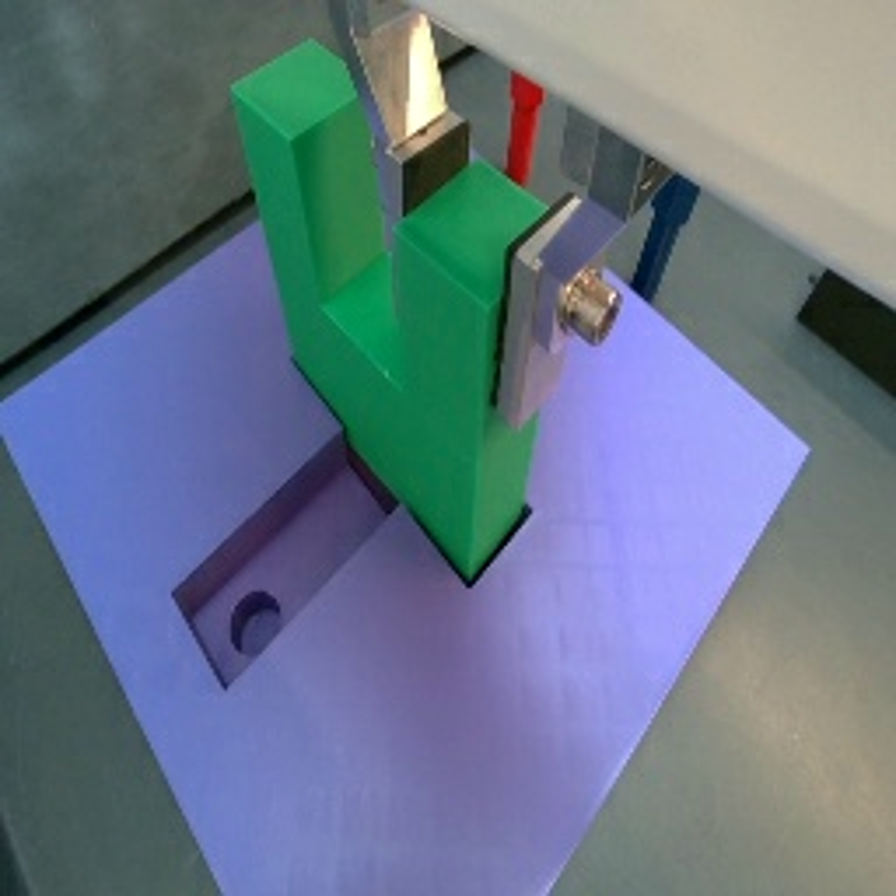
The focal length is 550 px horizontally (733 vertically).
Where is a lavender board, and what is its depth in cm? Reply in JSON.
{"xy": [411, 729], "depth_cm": 16.9}
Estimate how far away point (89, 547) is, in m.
0.190
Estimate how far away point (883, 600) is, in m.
0.249
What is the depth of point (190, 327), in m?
0.232
